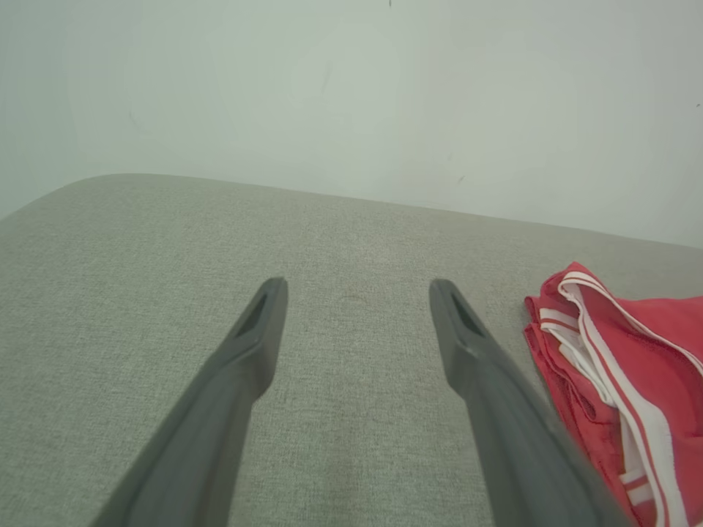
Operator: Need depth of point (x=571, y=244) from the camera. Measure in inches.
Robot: 17.2in
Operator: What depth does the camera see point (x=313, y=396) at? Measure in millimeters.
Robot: 205mm
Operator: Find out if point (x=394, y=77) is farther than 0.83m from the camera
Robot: No
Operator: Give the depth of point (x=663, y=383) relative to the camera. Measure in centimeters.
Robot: 21.8cm
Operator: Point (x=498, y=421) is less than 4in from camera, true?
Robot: Yes
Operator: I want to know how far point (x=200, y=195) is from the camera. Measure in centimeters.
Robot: 41.5cm
